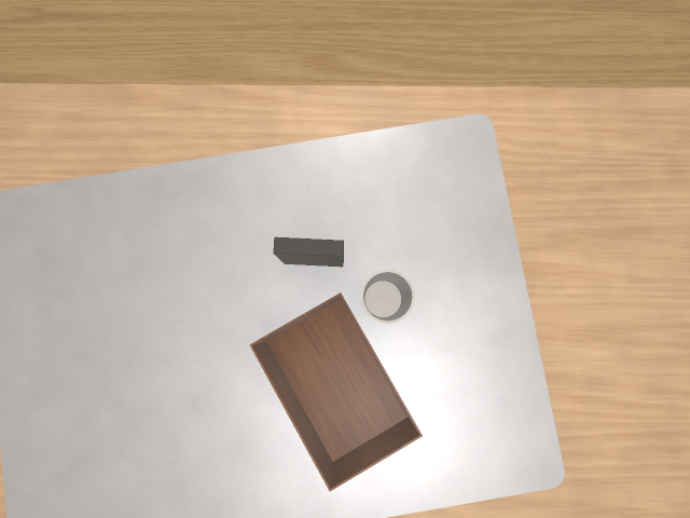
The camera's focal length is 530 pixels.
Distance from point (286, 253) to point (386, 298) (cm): 12.2 centimetres
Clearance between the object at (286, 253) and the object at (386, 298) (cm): 2.6 centimetres
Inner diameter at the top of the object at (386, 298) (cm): 4.1 centimetres
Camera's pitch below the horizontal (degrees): 83 degrees
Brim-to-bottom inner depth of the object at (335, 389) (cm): 7.9 centimetres
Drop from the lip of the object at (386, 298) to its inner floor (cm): 5.6 centimetres
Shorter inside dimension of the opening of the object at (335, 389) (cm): 8.1 centimetres
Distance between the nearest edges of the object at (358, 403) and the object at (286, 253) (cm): 2.9 centimetres
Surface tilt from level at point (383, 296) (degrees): 0 degrees
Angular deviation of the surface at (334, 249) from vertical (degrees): 89 degrees
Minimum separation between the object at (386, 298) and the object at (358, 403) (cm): 1.0 centimetres
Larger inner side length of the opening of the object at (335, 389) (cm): 12.7 centimetres
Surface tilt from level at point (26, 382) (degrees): 0 degrees
